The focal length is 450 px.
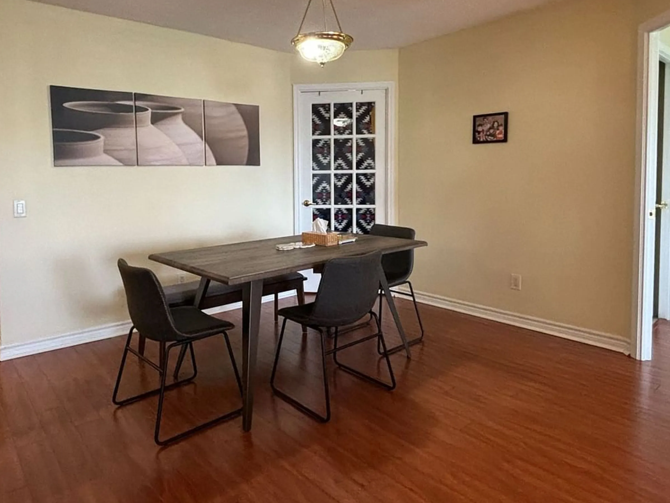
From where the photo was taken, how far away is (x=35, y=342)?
10.2 ft

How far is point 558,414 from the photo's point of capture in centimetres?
248

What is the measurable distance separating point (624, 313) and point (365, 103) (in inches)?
108

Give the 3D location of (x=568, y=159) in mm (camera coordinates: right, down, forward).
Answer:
(1692, -696, 3376)

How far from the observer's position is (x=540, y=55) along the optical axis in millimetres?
3377

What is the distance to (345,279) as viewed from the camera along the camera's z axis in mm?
2355

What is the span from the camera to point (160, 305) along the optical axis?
2029 mm

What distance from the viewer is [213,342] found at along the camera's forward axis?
3.49 m

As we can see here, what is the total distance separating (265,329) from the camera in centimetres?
375

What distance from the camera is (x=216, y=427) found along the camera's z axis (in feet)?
7.54

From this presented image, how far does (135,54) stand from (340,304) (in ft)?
8.43

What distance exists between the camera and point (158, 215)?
362 centimetres

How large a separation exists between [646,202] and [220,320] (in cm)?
272

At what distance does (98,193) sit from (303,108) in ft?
6.97

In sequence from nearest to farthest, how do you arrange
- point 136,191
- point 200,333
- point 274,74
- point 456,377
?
point 200,333 → point 456,377 → point 136,191 → point 274,74

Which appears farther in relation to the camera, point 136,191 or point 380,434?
point 136,191

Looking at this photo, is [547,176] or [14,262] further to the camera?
[547,176]

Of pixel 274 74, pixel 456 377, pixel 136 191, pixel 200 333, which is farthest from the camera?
pixel 274 74

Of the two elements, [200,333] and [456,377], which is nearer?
[200,333]

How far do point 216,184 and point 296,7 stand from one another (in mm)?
1644

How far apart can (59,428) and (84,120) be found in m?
2.07

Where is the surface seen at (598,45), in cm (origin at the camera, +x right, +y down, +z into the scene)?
(180, -143, 311)

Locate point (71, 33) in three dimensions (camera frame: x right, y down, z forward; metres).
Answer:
(-1.90, -1.57, 2.97)
